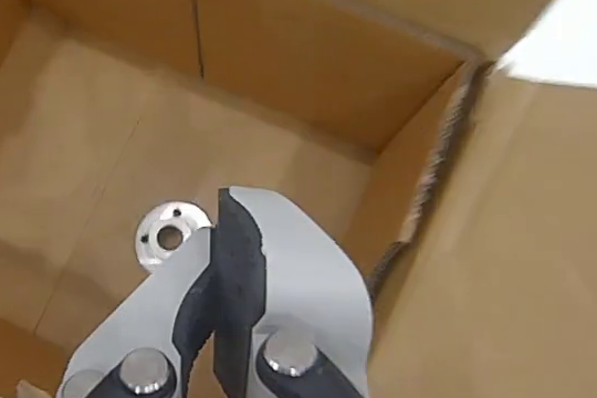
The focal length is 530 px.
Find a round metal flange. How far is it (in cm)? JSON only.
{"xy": [161, 232], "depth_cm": 37.9}
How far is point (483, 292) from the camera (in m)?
0.20
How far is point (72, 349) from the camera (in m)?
0.37
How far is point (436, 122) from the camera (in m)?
0.25
